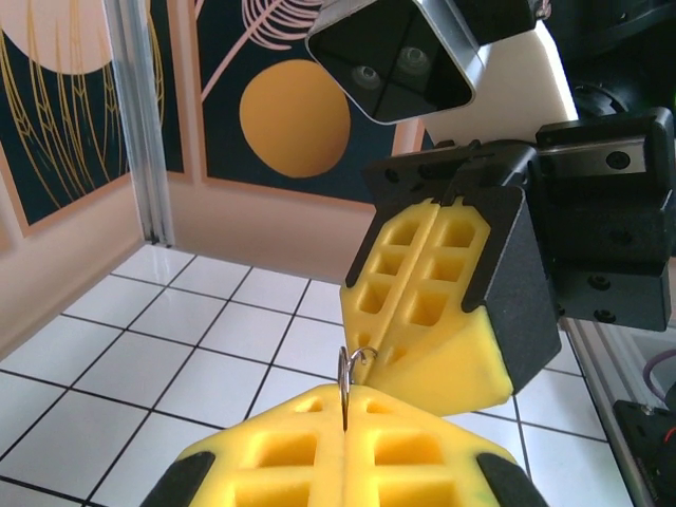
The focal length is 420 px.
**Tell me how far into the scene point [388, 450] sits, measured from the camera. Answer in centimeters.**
roughly 7.3 centimetres

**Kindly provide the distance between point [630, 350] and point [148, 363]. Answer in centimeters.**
roughly 66.5 centimetres

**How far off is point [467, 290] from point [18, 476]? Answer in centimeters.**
roughly 46.2 centimetres

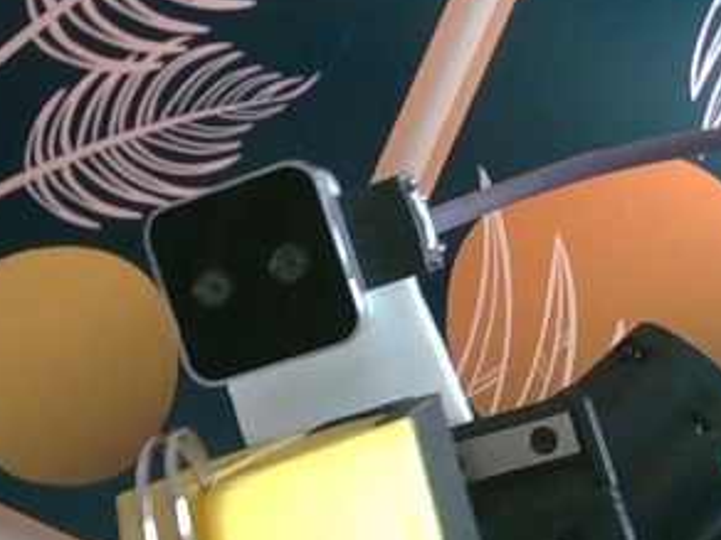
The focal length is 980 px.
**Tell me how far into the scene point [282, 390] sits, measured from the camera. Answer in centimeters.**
roughly 21.6 centimetres

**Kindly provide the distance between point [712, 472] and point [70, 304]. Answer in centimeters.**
roughly 53.9 centimetres

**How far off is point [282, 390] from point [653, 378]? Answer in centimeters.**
roughly 10.7 centimetres

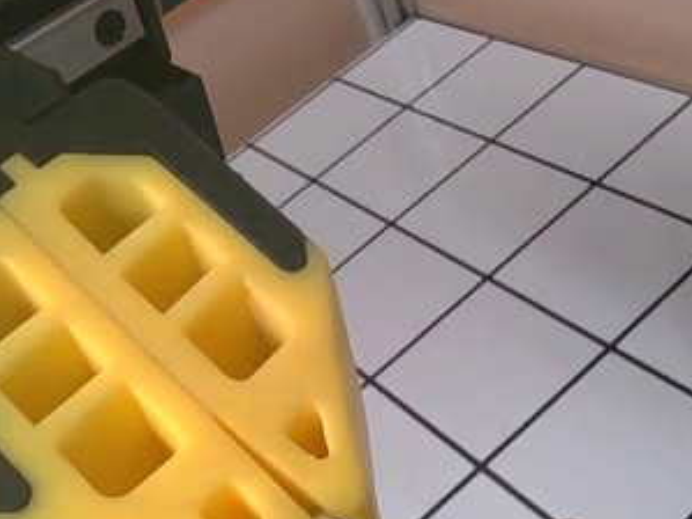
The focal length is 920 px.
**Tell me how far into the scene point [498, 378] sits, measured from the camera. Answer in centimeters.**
roughly 51.8 centimetres

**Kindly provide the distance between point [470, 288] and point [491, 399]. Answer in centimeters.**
roughly 9.3 centimetres

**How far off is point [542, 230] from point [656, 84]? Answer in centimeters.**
roughly 15.7 centimetres

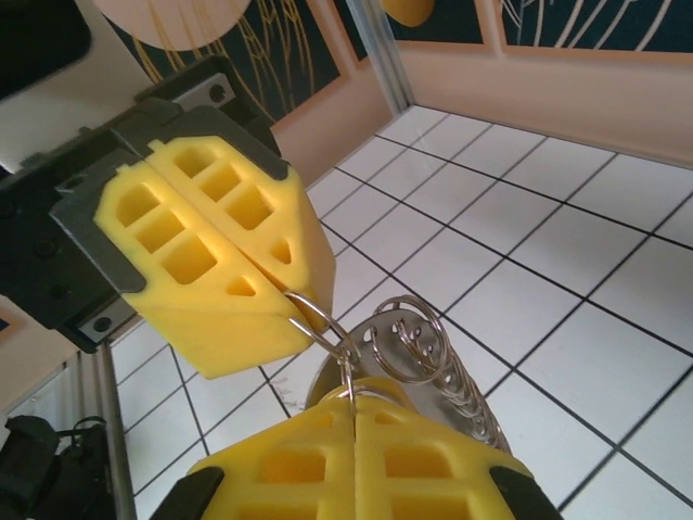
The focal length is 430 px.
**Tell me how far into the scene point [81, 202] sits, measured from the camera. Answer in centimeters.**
roughly 10.6 centimetres

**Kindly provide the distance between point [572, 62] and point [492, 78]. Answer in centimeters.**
roughly 13.9 centimetres

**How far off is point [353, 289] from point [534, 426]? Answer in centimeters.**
roughly 27.2 centimetres

